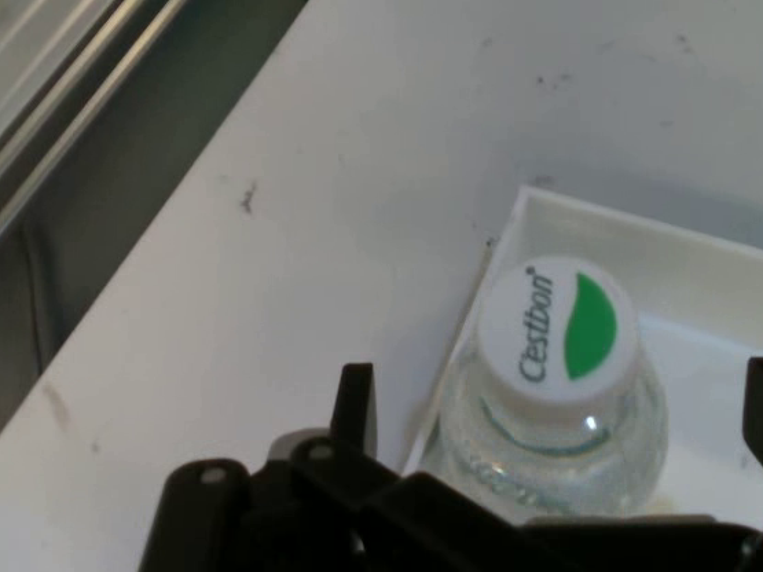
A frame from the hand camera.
Width across the bottle cap, please. I need it in cm. Return JSON.
Answer: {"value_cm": 3.1}
